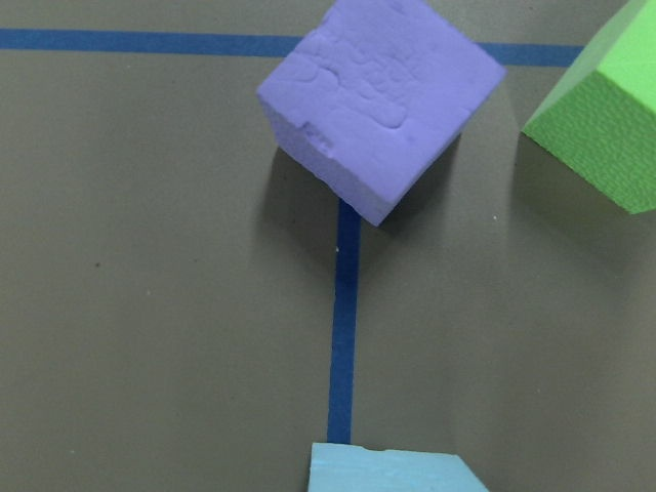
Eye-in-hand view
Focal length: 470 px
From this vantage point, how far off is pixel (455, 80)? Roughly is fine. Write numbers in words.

fifteen centimetres

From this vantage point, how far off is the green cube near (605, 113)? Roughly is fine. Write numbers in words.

sixteen centimetres

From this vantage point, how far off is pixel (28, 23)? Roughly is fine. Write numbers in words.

twenty-two centimetres

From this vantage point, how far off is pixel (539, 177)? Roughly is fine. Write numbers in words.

twenty-one centimetres

